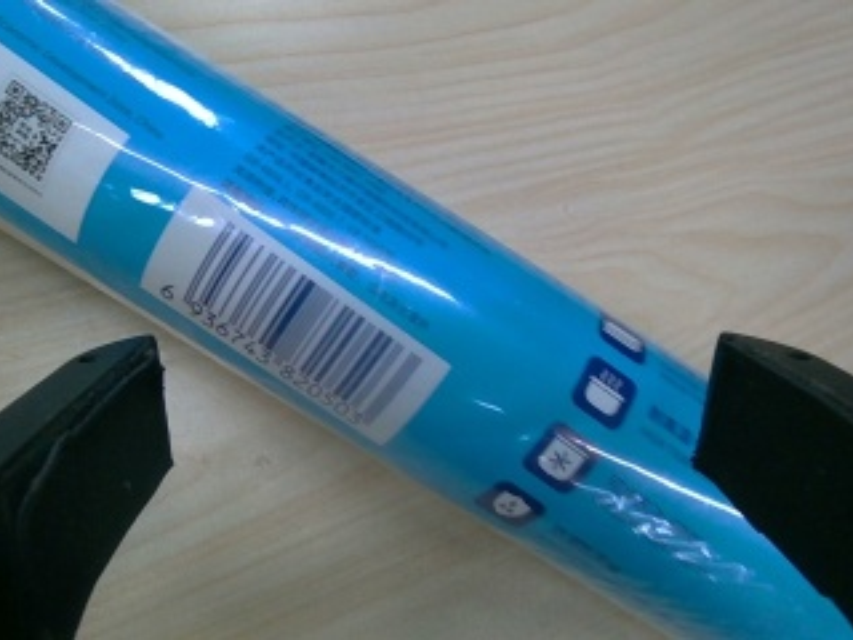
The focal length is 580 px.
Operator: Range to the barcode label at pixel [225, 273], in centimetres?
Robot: The depth is 11.8 cm.
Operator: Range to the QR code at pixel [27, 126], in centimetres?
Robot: The depth is 11.7 cm.
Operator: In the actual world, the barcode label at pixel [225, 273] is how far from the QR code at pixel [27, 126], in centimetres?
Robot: It comes to 5.0 cm.
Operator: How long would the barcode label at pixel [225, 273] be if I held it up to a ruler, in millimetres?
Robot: Best guess, 63 mm.
